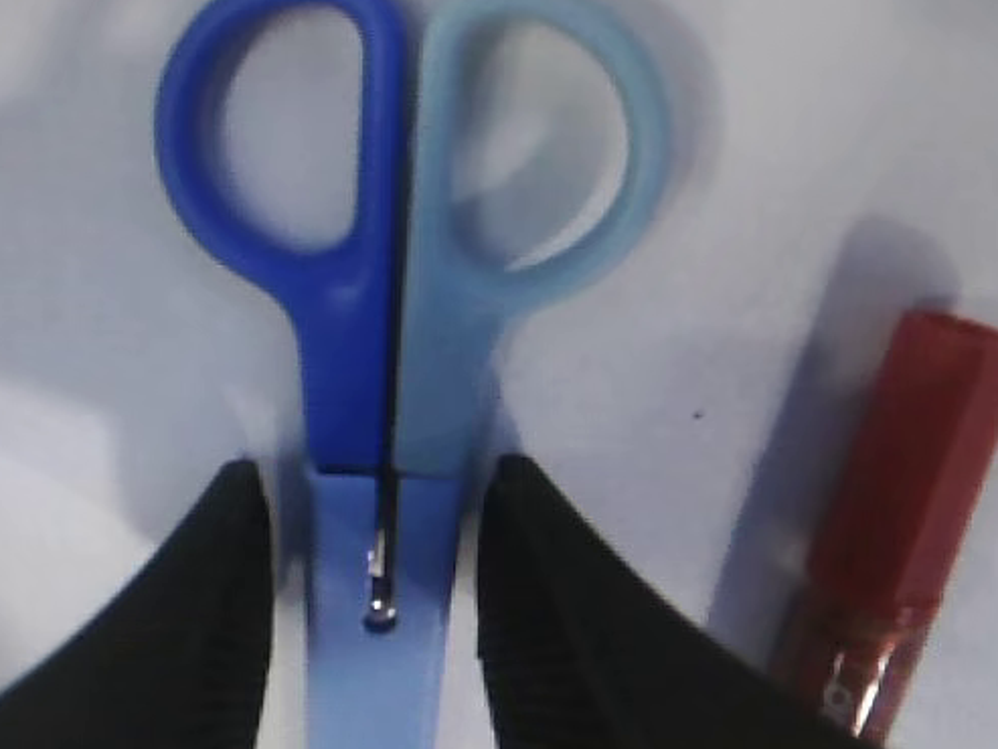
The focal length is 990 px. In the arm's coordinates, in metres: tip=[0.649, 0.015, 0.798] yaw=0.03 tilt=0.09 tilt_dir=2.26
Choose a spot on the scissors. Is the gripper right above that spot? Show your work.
Scissors: pixel (385, 258)
Where the gripper would land: (369, 487)
Gap right in the image ≈ 0.002 m
Gap up in the image ≈ 0.031 m
Image right, in the arm's axes = (cos(yaw), sin(yaw)) = (cos(0.03), sin(0.03)) = (1.000, 0.030)
Image up, in the arm's axes = (-sin(yaw), cos(yaw)) = (-0.030, 1.000)
Move = gap right × image right + gap up × image up = 0.002 × (1.000, 0.030) + 0.031 × (-0.030, 1.000) = (0.001, 0.031) m
New position = tip + move = (0.649, 0.015) + (0.001, 0.031) = (0.650, 0.046) m
Length of the move = √(0.001² + 0.031²) = 0.031 m
Lined up (within 0.02 m)? 0.031 ≥ 0.02, so no
